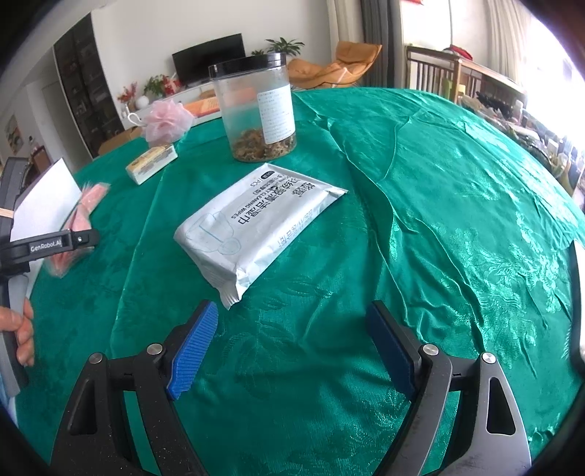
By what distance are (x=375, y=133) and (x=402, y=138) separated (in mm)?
37

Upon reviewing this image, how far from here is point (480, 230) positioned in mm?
141

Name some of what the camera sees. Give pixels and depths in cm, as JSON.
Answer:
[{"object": "black lid", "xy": [248, 65], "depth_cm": 16.1}]

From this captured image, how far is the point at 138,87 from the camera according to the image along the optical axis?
1896 mm

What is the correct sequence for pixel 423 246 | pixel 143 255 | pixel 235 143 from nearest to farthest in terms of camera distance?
pixel 423 246
pixel 143 255
pixel 235 143

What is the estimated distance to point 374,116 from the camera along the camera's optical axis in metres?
0.310

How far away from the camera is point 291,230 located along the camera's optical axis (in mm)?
147

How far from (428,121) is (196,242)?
1.314 feet

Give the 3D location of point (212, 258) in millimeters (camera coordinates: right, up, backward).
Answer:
(-47, -10, -132)

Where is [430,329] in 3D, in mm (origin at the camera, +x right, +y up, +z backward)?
(78, -48, -101)

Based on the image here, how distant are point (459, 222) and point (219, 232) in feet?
0.625

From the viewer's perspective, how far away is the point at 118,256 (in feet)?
0.575

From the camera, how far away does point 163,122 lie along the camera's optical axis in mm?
306

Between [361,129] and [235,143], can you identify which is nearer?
[235,143]

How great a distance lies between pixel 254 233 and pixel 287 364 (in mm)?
81

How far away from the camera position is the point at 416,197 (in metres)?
0.175

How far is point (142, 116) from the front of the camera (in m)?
2.125

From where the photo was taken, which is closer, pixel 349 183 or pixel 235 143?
pixel 349 183
